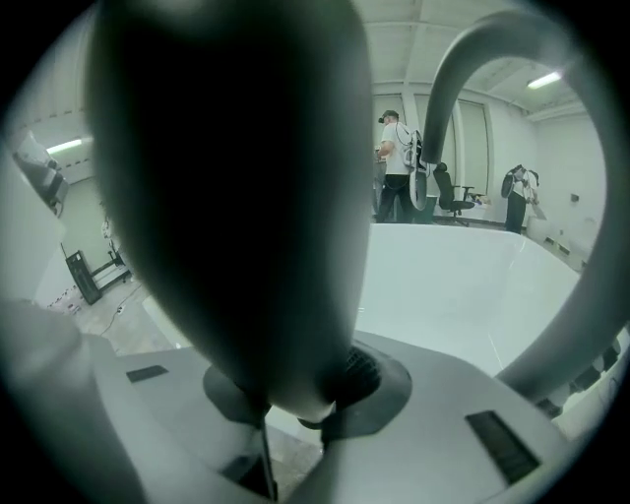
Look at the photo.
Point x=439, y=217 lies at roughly 2.176 meters from the camera.
